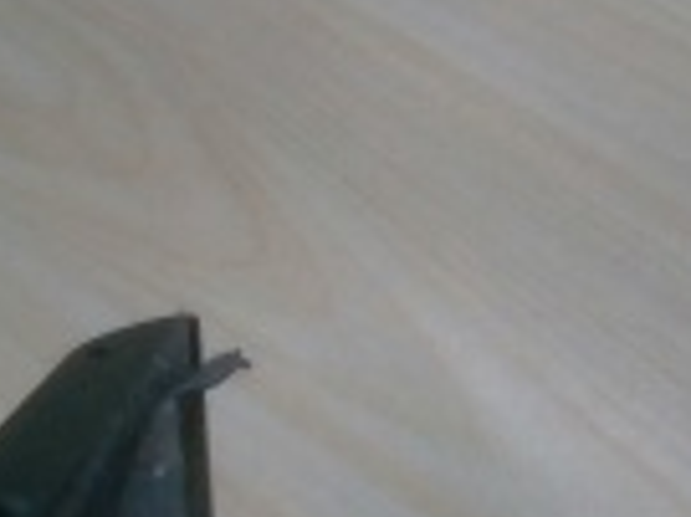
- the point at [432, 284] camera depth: 16.1 cm
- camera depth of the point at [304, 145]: 18.2 cm
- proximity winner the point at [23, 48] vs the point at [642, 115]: the point at [642, 115]
